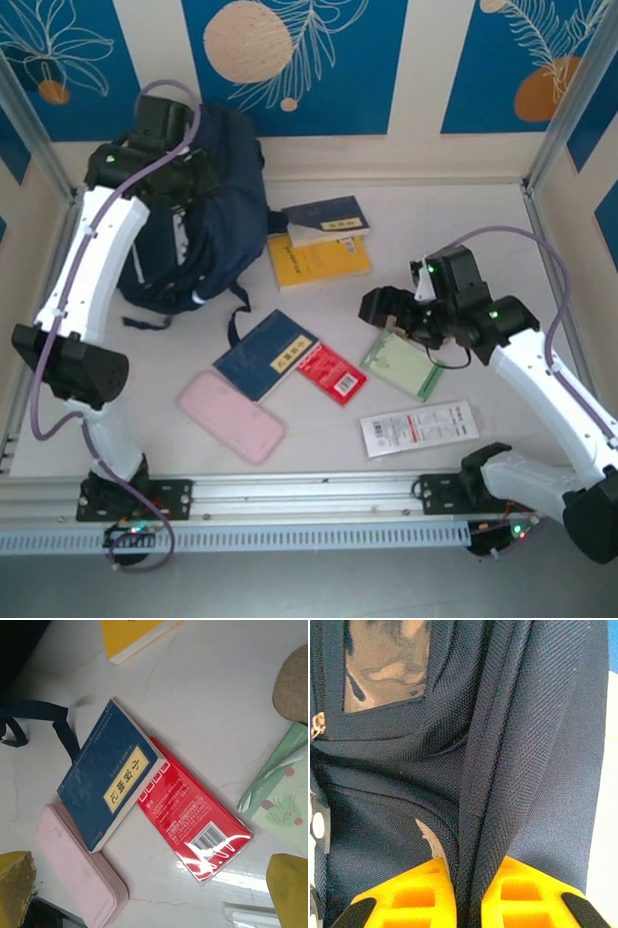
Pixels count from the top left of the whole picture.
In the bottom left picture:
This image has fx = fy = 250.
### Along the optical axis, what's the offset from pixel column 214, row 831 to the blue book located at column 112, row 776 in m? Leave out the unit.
0.072

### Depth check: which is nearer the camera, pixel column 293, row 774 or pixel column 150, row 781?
pixel column 293, row 774

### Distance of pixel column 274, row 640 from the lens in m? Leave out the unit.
0.232

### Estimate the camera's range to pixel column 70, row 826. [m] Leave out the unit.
0.389

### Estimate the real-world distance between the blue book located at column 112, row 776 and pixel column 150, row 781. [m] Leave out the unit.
0.058

